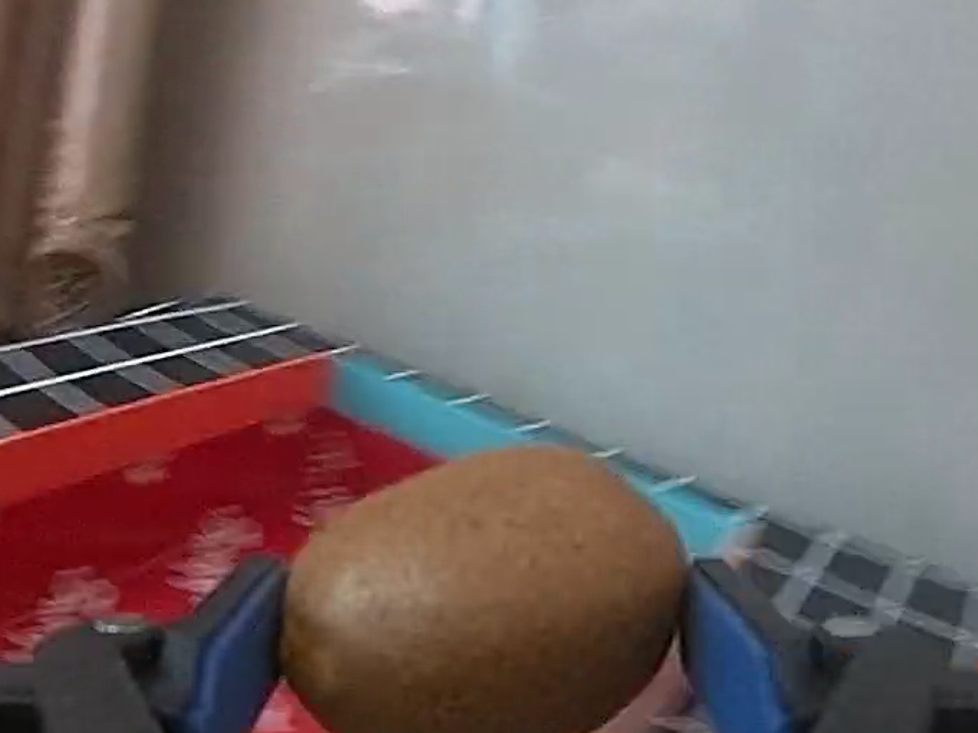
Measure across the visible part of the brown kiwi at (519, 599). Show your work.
True span ≈ 4.8 cm
Edges: (282, 667), (684, 553)
Span in the image = √((684 - 282)² + (667 - 553)²) = 418 px
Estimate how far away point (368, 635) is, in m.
0.107
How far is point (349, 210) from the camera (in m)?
0.630
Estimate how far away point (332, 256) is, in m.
0.640
